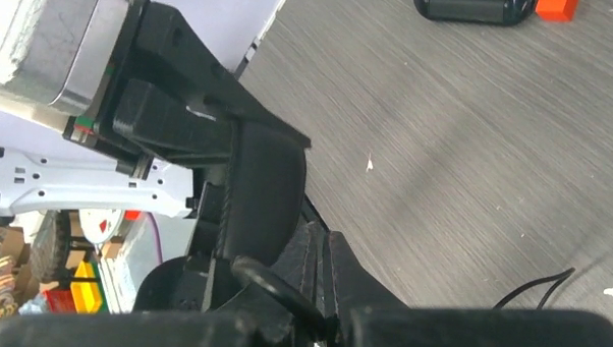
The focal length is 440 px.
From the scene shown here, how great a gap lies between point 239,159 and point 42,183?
34.8cm

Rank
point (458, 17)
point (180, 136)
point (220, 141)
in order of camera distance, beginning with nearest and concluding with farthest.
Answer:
point (180, 136)
point (220, 141)
point (458, 17)

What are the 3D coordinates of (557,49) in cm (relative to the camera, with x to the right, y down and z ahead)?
(23.4, -11.6, 40.0)

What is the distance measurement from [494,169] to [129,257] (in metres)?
0.801

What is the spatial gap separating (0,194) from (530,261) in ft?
1.663

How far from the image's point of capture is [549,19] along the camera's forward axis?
0.405 meters

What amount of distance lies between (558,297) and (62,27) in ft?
1.334

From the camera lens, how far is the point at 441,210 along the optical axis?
1.515 ft

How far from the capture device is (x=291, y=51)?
674 mm

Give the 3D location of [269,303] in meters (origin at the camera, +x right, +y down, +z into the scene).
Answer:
(-0.007, 0.025, 0.084)

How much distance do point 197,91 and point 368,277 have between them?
0.147 meters

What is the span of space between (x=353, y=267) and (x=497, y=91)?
393 millimetres

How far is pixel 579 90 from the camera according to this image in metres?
0.382

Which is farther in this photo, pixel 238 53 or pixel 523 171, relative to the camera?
pixel 238 53

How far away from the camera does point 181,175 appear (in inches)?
20.43

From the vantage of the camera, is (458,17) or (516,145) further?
(458,17)

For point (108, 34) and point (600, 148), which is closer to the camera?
point (108, 34)

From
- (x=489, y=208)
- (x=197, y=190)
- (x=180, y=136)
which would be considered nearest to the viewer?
(x=180, y=136)

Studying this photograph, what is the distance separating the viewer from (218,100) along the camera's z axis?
0.731ft

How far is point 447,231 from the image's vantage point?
0.453 metres

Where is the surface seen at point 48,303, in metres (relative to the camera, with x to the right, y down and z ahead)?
(-1.667, 0.846, 2.895)

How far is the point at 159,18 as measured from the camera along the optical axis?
0.606ft

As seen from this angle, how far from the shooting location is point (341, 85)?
1.935ft
